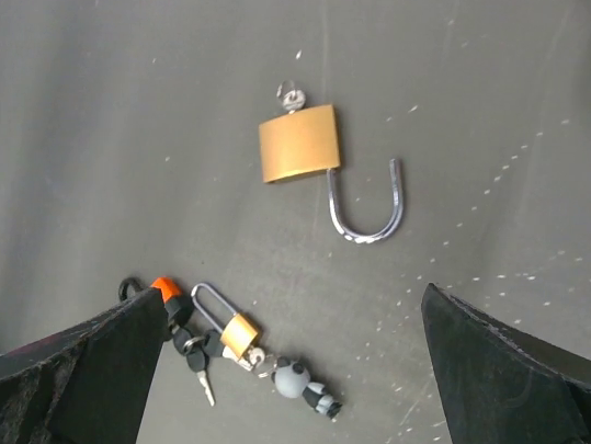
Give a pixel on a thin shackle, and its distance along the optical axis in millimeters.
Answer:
[226,304], 370 millimeters

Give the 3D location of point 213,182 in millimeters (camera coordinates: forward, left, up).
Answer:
(395, 75, 36)

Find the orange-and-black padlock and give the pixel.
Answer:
(163, 291)

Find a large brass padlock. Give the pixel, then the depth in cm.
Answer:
[300,143], 33.7 cm

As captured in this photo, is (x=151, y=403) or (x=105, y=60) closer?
(x=151, y=403)

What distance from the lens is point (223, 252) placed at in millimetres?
383

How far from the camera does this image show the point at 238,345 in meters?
0.35

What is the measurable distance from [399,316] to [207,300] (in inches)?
6.79

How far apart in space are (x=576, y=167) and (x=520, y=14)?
0.11 meters

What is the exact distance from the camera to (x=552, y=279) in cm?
26.4

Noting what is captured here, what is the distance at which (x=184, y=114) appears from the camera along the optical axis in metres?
0.42

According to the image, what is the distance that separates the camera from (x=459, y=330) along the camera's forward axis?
0.11 metres

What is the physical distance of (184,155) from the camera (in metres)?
0.41

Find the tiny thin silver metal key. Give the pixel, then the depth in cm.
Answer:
(206, 385), 37.4 cm

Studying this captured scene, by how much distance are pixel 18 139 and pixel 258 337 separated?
42.2 centimetres

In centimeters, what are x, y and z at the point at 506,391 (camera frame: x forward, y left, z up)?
(8.8, -4.5, -3.6)

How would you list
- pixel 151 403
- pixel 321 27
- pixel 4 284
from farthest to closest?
1. pixel 4 284
2. pixel 151 403
3. pixel 321 27

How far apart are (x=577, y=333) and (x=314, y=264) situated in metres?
0.18

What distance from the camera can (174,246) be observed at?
40.9cm

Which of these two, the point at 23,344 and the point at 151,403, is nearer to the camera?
the point at 151,403

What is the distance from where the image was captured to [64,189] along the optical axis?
49.5 cm

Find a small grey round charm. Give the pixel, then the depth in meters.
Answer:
(297,384), 0.314 meters
